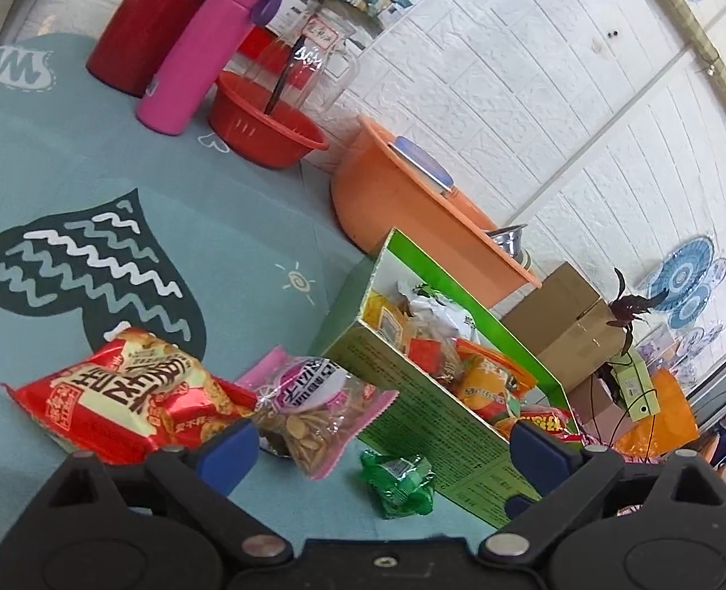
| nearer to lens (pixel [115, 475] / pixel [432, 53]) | pixel [115, 475] |
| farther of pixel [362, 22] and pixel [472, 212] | pixel [472, 212] |
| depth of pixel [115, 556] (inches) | 2 |
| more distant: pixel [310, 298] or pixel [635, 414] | pixel [635, 414] |
